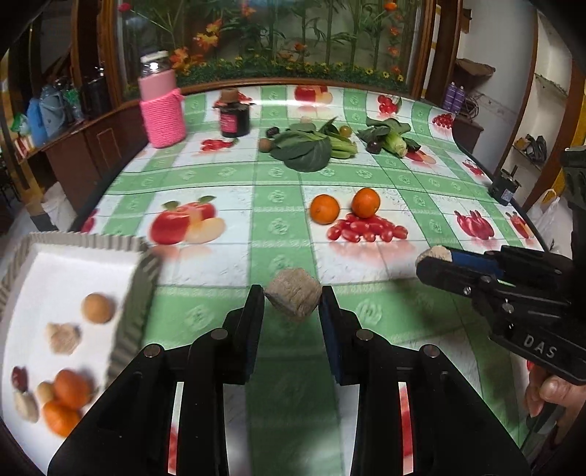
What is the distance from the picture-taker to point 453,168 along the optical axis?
37.8 cm

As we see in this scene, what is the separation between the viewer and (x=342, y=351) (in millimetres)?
73

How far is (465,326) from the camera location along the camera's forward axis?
155 mm

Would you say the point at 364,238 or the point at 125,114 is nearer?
the point at 364,238

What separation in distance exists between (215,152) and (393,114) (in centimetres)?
45.0

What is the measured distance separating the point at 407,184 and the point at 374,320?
9.04 inches

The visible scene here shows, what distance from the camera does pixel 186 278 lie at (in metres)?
0.18

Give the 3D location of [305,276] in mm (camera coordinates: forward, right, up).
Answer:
(110, 7, -18)

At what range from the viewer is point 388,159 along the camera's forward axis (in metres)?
0.35

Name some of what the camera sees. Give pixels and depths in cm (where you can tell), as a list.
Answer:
- dark jar (234,119): 34.9 cm
- kiwi (266,145): 32.4 cm
- bok choy (396,144): 34.9 cm
- white tray (73,244)
- pink knit-covered jar (161,110): 29.8 cm

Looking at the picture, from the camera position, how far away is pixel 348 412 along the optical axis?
0.377 feet

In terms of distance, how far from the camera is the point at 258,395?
0.12 metres

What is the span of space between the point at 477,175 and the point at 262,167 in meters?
0.49

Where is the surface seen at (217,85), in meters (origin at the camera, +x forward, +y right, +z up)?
(0.906, -0.367, 0.777)

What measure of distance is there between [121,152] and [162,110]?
1122 mm

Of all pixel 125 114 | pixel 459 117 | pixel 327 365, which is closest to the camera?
pixel 327 365

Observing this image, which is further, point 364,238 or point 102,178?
point 102,178

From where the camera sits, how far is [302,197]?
0.26m
